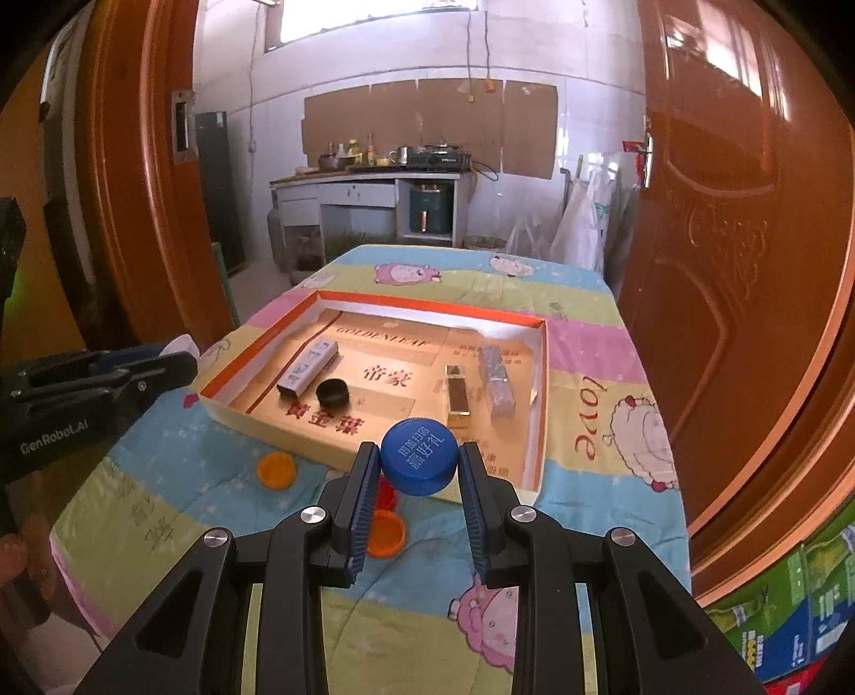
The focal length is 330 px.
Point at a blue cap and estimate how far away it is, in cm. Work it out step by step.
Position in the image: (420, 454)
Opposite edges: (380, 457), (458, 457)
Size in the image = 458 − 380 = 78 px
Actual size ≈ 2.8 cm
Depth = focal length × actual size ÷ size in the image = 330 × 2.8 ÷ 78 = 11.8 cm
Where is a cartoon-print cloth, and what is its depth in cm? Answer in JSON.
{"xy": [417, 626], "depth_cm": 14.5}
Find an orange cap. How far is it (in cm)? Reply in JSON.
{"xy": [387, 534], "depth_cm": 18.6}
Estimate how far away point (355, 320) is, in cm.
41.4
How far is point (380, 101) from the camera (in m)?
1.680
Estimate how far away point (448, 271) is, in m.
0.559
